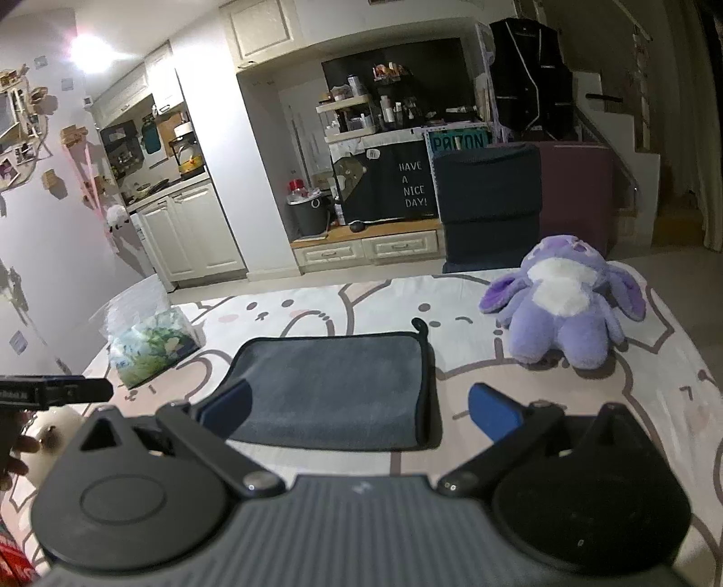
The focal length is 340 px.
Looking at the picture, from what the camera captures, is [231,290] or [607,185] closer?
[607,185]

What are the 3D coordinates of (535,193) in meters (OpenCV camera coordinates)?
(0.608, -0.397, 1.012)

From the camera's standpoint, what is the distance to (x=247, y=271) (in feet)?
8.175

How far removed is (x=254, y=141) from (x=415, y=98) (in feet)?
3.390

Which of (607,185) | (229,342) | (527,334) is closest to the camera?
(527,334)

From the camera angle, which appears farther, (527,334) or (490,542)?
(527,334)

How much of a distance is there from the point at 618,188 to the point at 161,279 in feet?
12.091

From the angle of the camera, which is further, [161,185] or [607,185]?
[161,185]

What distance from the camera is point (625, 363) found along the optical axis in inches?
12.85

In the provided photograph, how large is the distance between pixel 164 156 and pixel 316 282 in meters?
1.959

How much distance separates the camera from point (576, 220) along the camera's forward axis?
154.9cm

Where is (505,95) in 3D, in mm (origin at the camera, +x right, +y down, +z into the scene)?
(774, -1131, 1417)

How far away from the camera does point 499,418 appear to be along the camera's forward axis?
105 mm

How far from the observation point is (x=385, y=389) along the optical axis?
0.389 metres

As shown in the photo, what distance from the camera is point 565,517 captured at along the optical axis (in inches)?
1.58

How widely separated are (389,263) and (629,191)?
173.5cm

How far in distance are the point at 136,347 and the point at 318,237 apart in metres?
1.843

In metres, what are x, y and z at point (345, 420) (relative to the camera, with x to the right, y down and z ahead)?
(-0.018, 0.125, 0.356)

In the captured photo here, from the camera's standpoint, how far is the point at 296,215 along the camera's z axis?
2220mm

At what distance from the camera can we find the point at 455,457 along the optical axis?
0.310 metres

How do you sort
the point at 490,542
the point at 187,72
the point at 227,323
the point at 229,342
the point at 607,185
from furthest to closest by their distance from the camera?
the point at 187,72 → the point at 607,185 → the point at 227,323 → the point at 229,342 → the point at 490,542

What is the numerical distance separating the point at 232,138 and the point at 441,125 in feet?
4.284

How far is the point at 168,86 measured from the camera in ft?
5.507
